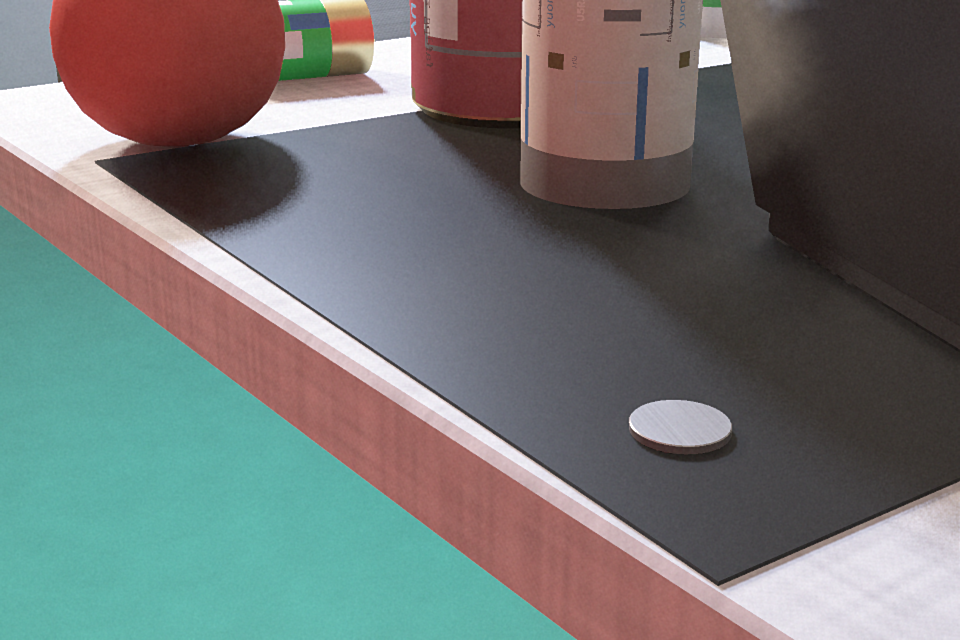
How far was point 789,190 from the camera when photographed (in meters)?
0.347

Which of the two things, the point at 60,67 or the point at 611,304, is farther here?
the point at 60,67

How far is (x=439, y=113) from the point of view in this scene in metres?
0.487

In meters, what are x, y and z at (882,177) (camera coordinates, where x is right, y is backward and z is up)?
(0.092, -0.299, 0.032)

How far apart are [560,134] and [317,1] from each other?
20.4 cm

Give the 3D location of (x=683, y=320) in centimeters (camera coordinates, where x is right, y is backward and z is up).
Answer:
(4.9, -31.3, 0.0)

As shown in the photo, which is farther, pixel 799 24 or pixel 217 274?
pixel 217 274

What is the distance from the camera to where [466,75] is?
475 mm

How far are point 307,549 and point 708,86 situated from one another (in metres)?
1.182

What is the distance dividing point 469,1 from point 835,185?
0.187m

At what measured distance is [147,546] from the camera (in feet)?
5.345

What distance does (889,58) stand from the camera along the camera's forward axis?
10.94 inches

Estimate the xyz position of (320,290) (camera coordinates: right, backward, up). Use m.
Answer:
(-0.040, -0.331, 0.007)

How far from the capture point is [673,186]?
39.9 cm

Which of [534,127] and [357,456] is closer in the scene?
[357,456]

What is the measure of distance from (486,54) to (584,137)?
97 mm

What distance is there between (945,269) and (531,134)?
0.489 ft

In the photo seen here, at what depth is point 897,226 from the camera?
0.301 metres

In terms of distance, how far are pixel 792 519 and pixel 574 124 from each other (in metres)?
0.184

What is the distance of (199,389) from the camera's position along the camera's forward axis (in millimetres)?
2045

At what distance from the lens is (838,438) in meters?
0.258

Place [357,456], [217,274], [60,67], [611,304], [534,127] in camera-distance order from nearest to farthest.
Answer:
[357,456]
[611,304]
[217,274]
[534,127]
[60,67]

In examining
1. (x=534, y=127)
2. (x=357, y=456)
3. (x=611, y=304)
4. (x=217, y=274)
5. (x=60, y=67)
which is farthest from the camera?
(x=60, y=67)
